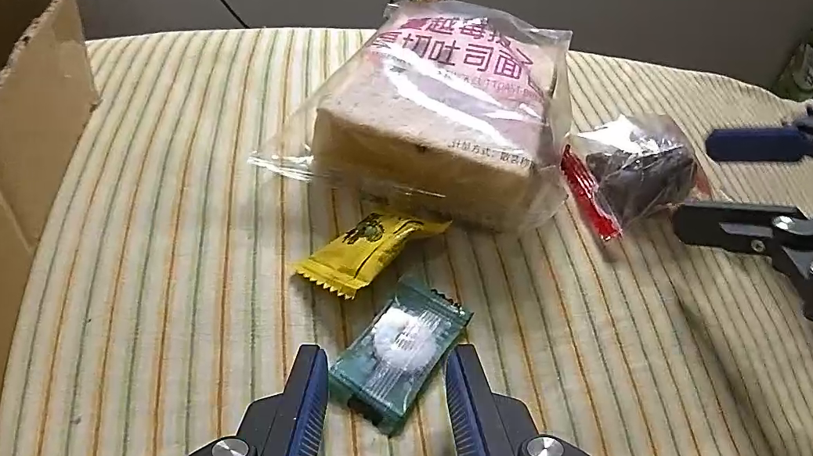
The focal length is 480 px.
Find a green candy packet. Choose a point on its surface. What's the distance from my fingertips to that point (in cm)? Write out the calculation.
Where the fingertips would meet: pixel (386, 359), depth: about 13.1 cm
Green candy packet: pixel (401, 356), depth: about 13.2 cm
Ahead = object depth - fingertip depth = 13.2 - 13.1 = 0.1 cm
Right of the fingertips: about 0.4 cm
Down from the fingertips: about -0.1 cm
Straight-line distance = sqrt(ahead^2 + right^2 + down^2) = sqrt(0.1^2 + 0.4^2 + (-0.1)^2) = 0.4 cm
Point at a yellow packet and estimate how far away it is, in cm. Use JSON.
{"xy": [370, 242], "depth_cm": 14.7}
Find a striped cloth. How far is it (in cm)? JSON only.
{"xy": [178, 217], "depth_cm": 15.7}
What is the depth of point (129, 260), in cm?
14.4
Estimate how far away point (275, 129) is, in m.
0.191
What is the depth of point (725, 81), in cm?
29.7
